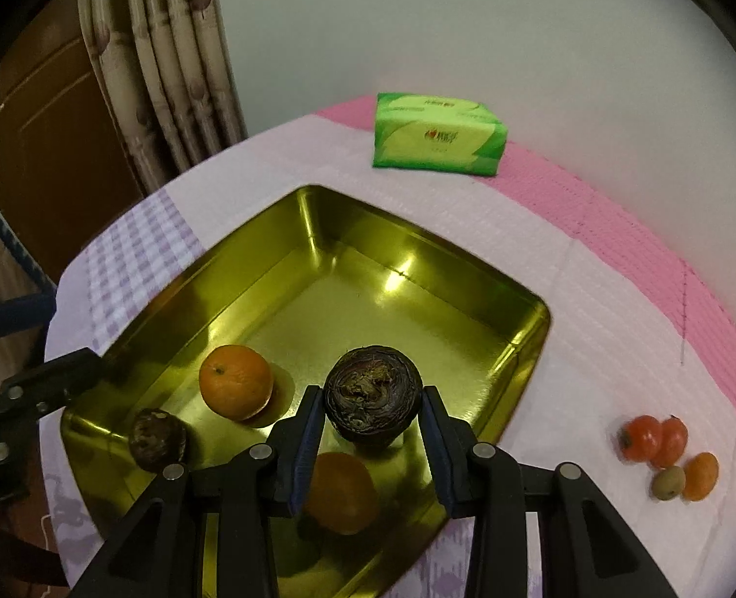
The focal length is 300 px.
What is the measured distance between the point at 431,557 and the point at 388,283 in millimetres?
165

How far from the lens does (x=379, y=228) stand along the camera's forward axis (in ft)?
0.596

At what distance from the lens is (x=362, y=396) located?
10.7 cm

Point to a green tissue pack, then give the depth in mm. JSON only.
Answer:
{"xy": [438, 134], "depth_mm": 252}

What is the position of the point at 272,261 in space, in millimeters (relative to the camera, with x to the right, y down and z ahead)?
(-67, -27, 205)

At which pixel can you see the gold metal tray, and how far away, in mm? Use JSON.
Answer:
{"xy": [528, 371], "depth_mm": 115}

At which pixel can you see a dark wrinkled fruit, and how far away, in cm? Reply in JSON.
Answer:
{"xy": [372, 396], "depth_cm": 10.6}

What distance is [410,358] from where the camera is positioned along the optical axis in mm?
166

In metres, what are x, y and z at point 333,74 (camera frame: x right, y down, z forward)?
(-0.072, -0.465, 0.493)

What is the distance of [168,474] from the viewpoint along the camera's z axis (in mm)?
58

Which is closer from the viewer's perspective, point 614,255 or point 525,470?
point 525,470

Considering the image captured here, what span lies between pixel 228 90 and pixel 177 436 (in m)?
1.066

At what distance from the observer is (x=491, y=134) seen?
0.798 feet

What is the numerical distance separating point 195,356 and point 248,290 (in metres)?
0.058

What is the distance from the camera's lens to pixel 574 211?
25.6 cm

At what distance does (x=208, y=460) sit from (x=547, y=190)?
38.3cm

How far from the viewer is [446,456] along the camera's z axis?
7.6cm

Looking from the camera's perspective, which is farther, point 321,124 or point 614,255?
point 321,124

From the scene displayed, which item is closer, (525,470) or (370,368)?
(525,470)

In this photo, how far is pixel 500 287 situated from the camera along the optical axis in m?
0.145
